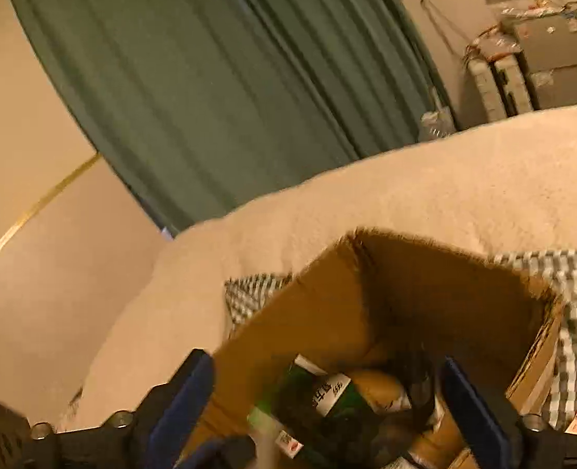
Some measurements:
> Point (337,86) is how far from the camera?
a: 214.9cm b: 150.3cm
a
> Looking at this photo, is point (208,302) or point (235,348) farther from where the picture was taken?
a: point (208,302) b: point (235,348)
a
> In this picture, how far from the camera is point (536,326)?
a: 16.3cm b: 34.8cm
a
> I need to know: is point (283,19) nearer the camera than point (553,342) is?
a: Yes b: No
b
